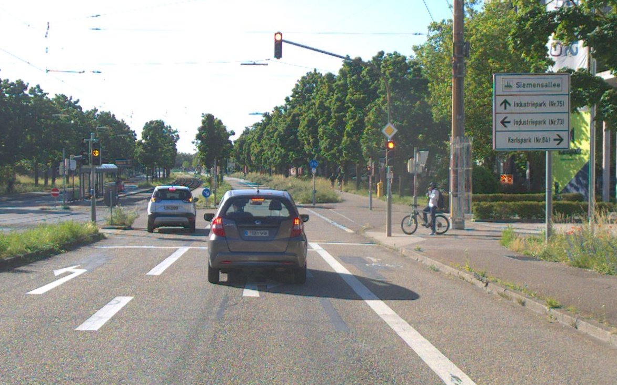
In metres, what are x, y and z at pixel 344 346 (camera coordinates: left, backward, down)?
(-0.36, -8.48, 1.46)

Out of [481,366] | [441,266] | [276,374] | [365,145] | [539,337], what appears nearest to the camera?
[276,374]

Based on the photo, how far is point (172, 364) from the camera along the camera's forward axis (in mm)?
7464

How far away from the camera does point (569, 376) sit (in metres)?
7.29

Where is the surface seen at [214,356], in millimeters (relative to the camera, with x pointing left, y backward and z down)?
(868, -7806, 1444)

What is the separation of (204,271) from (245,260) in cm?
266

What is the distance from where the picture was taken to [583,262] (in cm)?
1736

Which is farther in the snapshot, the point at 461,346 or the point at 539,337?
the point at 539,337

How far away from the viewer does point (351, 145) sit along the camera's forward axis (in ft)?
253

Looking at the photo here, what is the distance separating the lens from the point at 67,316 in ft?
32.9

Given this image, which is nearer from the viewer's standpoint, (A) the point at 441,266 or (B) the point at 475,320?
(B) the point at 475,320

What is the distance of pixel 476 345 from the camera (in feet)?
28.5

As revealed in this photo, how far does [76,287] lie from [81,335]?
4366mm

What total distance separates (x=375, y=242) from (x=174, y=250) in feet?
26.2

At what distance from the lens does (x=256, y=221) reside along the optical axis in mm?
13781

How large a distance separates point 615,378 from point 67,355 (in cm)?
481

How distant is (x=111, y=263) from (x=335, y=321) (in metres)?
8.49

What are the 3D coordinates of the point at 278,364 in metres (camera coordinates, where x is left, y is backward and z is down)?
(0.26, -7.48, 1.45)

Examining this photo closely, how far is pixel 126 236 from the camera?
2728cm

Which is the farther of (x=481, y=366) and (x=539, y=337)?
(x=539, y=337)

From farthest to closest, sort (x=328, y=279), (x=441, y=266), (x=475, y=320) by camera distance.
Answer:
(x=441, y=266) → (x=328, y=279) → (x=475, y=320)

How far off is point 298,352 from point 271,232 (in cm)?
583

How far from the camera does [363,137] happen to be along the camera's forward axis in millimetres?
65736
